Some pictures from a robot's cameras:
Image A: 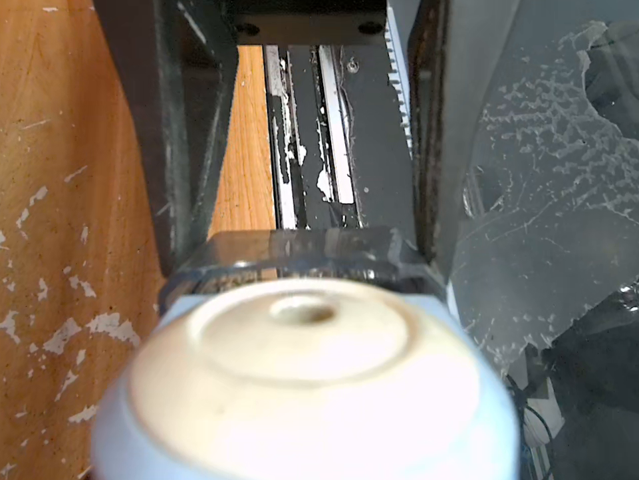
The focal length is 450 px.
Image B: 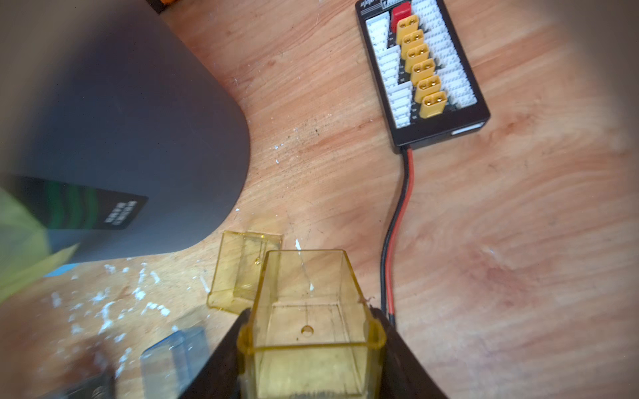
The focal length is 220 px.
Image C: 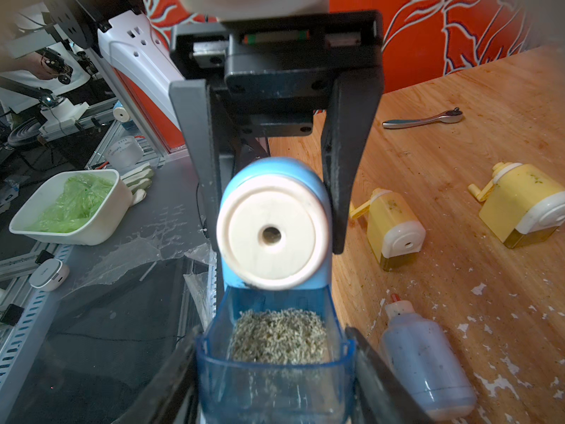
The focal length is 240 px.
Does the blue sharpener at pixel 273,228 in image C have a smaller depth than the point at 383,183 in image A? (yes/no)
yes
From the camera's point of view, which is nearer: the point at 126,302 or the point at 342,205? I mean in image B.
the point at 342,205
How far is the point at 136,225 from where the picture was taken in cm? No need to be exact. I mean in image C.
about 51 cm
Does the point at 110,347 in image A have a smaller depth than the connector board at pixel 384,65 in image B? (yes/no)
no
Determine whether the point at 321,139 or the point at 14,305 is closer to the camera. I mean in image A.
the point at 14,305
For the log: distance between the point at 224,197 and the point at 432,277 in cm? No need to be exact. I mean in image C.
about 33 cm
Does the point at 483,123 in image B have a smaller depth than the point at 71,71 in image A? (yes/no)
yes
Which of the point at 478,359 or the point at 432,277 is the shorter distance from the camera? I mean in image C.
the point at 478,359
